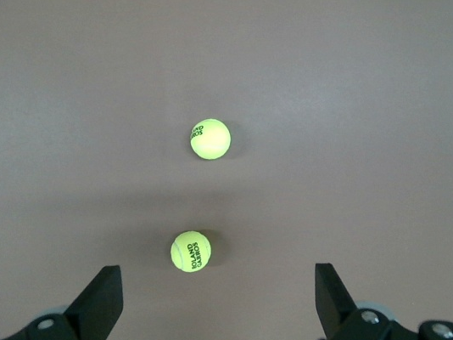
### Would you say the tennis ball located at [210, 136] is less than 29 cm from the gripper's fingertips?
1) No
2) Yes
1) No

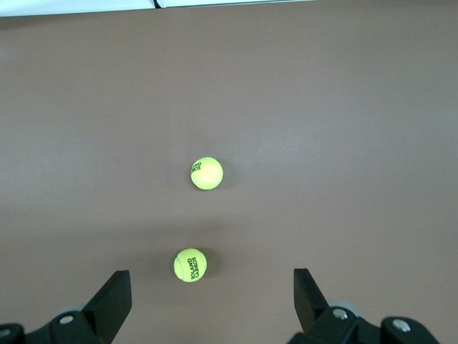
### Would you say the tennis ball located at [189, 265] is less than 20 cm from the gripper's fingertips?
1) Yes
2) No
2) No

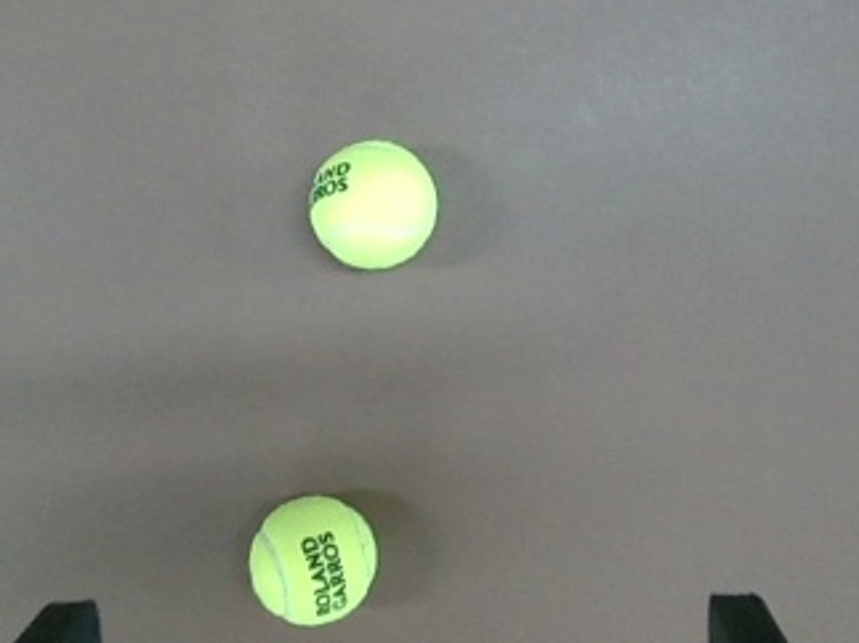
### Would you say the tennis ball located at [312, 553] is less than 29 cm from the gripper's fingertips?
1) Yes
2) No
2) No

